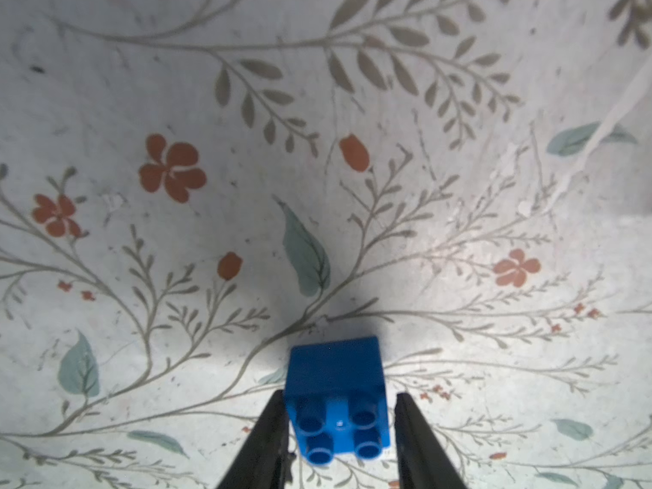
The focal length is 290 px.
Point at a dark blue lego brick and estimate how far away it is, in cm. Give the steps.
Pixel: (334, 389)
Endpoints: (287, 408), (385, 396)
Span in pixels = √((385 − 287)² + (408 − 396)²) = 99 px
Real span ≈ 3.0 cm
Depth = focal length × real span ÷ span in pixels = 290 × 3.0 ÷ 99 = 8.8 cm
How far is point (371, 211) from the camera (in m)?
0.08
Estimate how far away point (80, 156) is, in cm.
7.2
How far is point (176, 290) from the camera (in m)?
0.09
